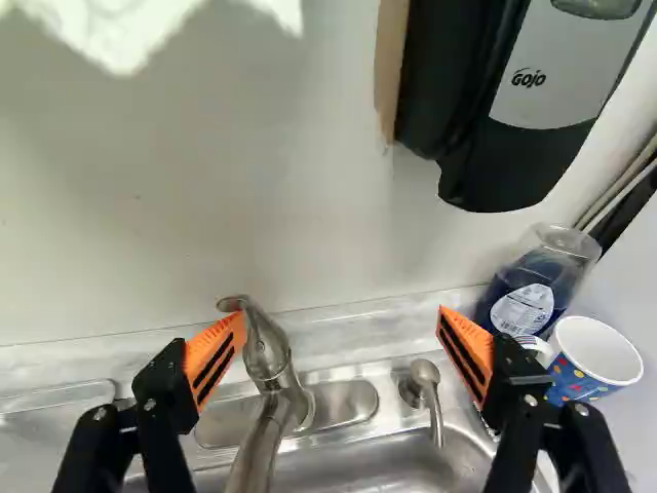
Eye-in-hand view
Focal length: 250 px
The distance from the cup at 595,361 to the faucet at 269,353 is 36.0 centimeters.
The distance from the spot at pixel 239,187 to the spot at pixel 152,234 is 10.9 centimeters.
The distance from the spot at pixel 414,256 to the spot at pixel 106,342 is 45.1 centimeters.
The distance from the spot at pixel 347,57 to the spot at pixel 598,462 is 26.2 centimeters.
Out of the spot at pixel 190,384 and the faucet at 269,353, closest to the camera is the spot at pixel 190,384.
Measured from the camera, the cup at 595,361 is 26.9 centimeters away.
